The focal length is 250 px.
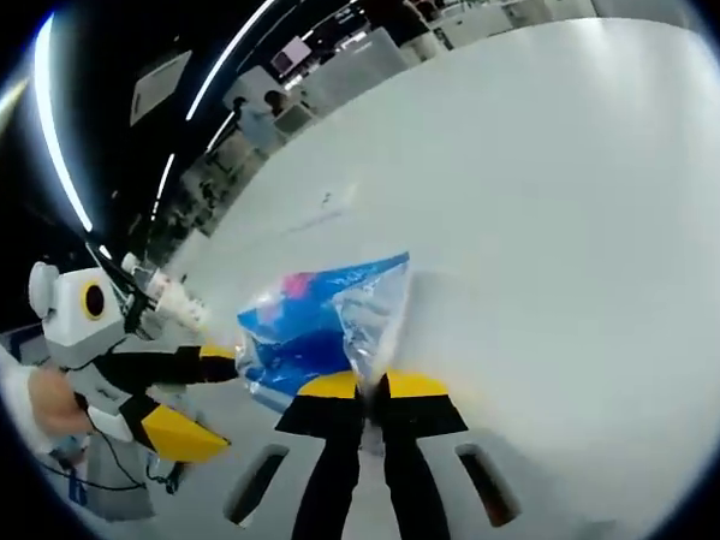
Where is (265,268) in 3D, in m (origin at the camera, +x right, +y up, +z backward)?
(-0.118, 0.001, -0.302)

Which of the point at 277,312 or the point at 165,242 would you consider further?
the point at 165,242

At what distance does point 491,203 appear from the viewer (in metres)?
0.14

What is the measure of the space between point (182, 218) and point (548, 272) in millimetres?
6007

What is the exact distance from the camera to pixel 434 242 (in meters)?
0.16

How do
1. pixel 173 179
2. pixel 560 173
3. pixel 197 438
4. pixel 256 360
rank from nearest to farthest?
pixel 197 438
pixel 560 173
pixel 256 360
pixel 173 179

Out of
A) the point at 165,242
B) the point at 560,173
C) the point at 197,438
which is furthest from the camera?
the point at 165,242

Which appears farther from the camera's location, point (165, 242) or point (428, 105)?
point (165, 242)

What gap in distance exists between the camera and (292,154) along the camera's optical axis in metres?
0.67

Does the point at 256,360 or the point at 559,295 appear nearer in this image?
the point at 559,295

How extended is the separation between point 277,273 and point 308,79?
1.00 m

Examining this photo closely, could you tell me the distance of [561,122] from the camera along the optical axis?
130mm

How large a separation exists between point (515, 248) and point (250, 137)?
387.1 centimetres

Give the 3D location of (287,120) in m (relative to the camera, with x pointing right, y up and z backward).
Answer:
(-0.807, 1.626, -2.375)

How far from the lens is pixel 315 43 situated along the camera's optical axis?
231.9 centimetres

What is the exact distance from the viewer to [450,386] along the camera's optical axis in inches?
3.98

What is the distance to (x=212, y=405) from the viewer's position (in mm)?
210

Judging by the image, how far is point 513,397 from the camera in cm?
8.0

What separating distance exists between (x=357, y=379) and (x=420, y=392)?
2.7 cm

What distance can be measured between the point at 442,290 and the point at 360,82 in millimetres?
999

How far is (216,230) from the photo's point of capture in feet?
2.69

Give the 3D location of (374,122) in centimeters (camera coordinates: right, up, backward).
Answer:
(2.4, 25.4, -38.5)

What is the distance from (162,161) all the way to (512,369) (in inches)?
233.63
